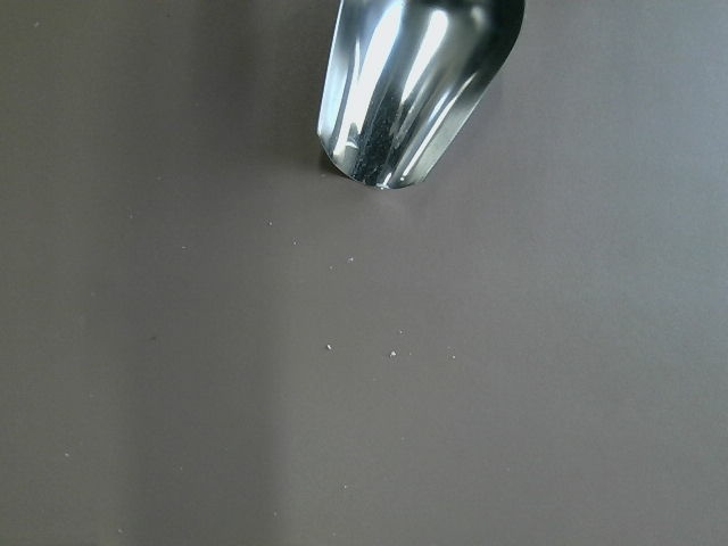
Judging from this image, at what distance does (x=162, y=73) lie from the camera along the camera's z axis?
315 mm

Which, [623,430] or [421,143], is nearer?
[421,143]

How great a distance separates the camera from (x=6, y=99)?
1.025ft

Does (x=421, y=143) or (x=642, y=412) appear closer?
(x=421, y=143)

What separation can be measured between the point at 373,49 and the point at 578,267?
7.11 inches

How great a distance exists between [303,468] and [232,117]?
0.719ft

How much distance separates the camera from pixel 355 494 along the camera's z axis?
328 mm

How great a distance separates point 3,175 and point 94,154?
56mm

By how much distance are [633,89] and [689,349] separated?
0.168 meters

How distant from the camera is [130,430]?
32.2 centimetres

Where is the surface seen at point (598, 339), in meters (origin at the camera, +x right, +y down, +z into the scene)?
(0.147, 0.043, 0.331)

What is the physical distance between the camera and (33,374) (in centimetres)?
31.8

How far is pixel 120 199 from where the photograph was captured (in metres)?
0.317

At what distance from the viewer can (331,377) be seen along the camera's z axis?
0.325 metres

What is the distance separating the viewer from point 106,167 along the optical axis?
1.037ft

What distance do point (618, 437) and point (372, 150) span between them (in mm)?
237

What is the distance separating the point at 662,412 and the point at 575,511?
3.32 inches

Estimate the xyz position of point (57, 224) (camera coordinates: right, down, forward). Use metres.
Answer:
(-0.185, -0.028, 0.316)

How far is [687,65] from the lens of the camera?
0.328 m

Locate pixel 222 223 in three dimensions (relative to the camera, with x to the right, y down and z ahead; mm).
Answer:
(-87, -29, 320)
